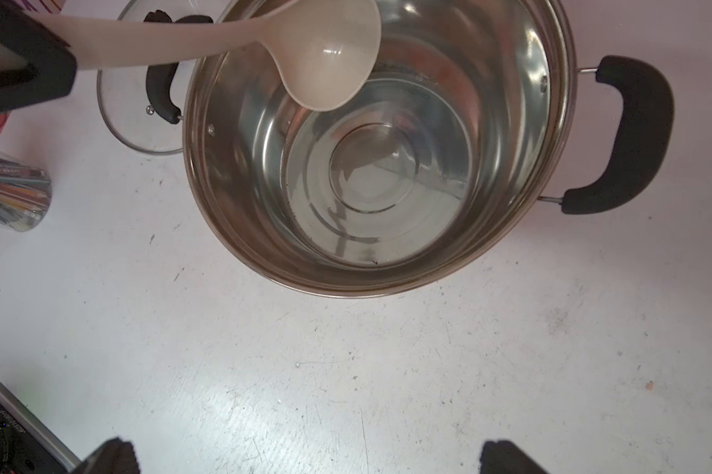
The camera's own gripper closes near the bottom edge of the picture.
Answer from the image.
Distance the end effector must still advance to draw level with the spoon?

26.5 centimeters

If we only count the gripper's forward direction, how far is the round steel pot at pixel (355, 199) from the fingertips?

28.3 centimeters

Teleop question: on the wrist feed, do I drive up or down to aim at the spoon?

Up

